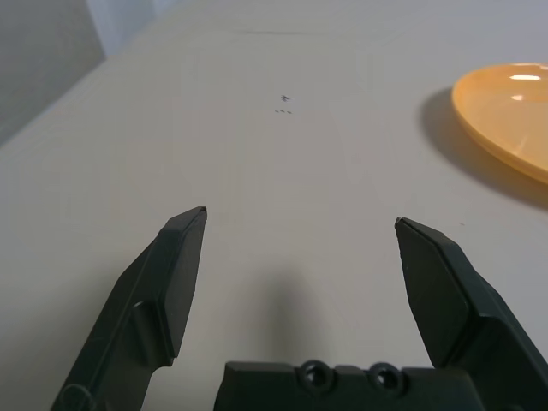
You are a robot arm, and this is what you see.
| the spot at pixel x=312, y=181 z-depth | 23.2 centimetres |
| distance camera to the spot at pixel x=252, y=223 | 20.8 centimetres |
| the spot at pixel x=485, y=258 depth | 18.7 centimetres |
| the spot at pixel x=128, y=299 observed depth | 7.8 centimetres |
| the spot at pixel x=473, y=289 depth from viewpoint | 8.3 centimetres |
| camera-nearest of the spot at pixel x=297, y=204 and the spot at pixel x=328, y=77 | the spot at pixel x=297, y=204 |
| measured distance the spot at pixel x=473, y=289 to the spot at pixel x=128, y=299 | 8.3 centimetres |
